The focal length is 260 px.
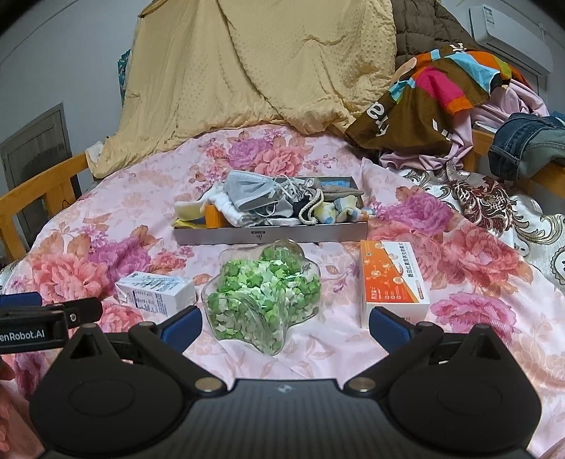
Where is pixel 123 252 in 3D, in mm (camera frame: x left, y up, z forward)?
(268, -12, 373)

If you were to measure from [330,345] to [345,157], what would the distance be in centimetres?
59.1

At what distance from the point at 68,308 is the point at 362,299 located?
28.0cm

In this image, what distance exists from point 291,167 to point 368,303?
1.706 feet

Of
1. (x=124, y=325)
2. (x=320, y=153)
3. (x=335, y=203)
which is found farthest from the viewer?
(x=320, y=153)

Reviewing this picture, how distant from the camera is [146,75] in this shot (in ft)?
2.87

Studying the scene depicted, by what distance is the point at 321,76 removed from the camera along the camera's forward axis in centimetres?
84.3

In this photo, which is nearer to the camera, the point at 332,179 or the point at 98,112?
the point at 332,179

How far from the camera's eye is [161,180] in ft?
2.04

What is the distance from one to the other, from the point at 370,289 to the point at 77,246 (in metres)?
0.44

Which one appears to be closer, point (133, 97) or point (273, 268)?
point (273, 268)

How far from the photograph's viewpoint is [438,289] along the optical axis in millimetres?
297

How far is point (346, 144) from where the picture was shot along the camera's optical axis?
0.74 m

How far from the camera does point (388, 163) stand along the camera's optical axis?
61.5cm

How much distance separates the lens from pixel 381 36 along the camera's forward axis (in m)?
0.60

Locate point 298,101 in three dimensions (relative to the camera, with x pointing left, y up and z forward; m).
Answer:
(-0.041, 0.468, 0.761)

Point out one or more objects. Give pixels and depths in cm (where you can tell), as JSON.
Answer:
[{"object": "orange-white box", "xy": [394, 279], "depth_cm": 28.8}, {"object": "grey face mask", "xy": [249, 192], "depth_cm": 43.2}, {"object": "metal tray", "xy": [272, 236]}]

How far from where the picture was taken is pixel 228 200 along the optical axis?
42.3 cm
